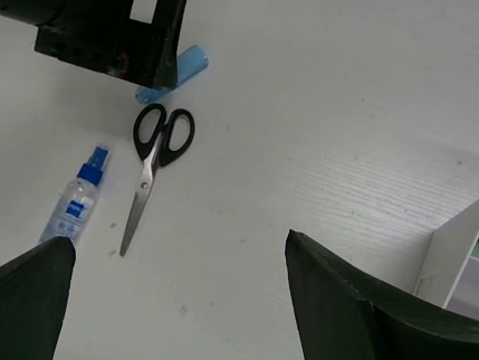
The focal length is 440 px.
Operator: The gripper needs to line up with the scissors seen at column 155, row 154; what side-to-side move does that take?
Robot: Left: 3.2 cm
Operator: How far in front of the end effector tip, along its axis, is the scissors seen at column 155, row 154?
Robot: ~22.8 cm
